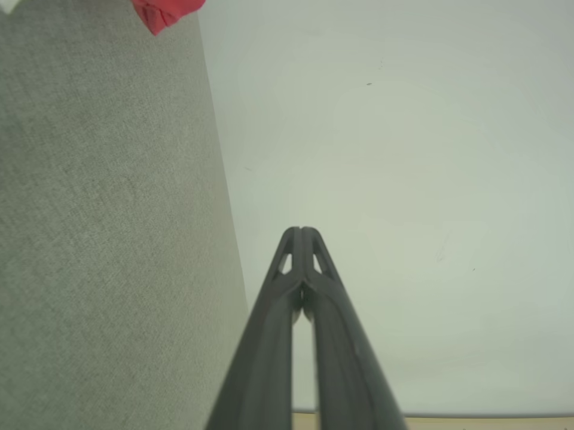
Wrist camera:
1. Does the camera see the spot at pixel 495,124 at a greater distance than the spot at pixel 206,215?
yes
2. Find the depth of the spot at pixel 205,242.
35.9 cm
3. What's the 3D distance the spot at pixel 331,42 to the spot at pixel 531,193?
45.8 cm
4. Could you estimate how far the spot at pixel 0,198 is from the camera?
11.8 cm
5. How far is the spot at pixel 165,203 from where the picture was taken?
25.3 cm
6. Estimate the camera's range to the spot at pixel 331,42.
45.4 cm
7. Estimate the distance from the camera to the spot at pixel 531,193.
52.2 cm
